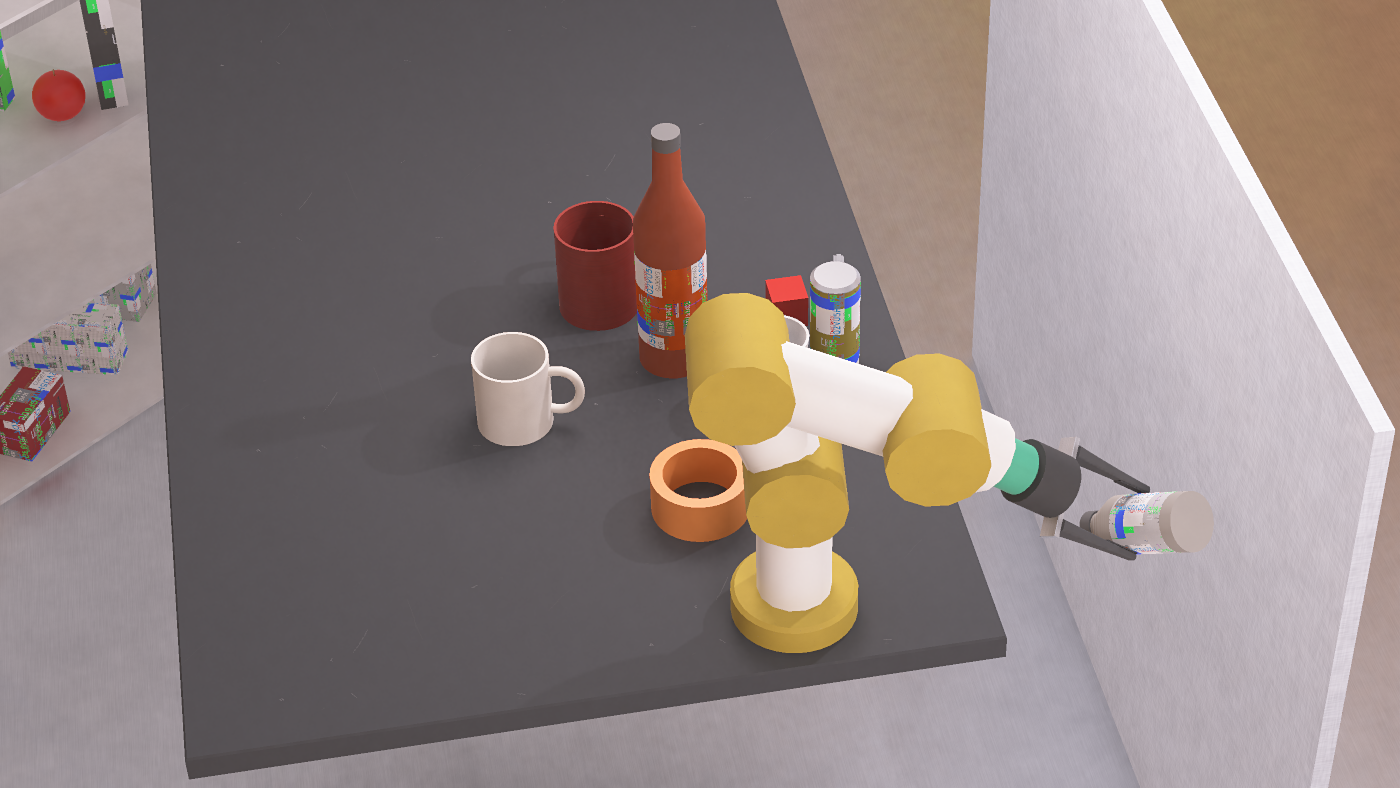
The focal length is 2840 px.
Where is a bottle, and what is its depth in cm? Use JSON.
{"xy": [1154, 522], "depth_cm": 268.4}
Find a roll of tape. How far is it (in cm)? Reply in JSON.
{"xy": [698, 512], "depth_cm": 284.5}
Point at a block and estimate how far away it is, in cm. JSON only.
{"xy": [789, 297], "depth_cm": 309.7}
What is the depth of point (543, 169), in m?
3.347
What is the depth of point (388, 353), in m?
3.103
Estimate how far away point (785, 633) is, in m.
2.731
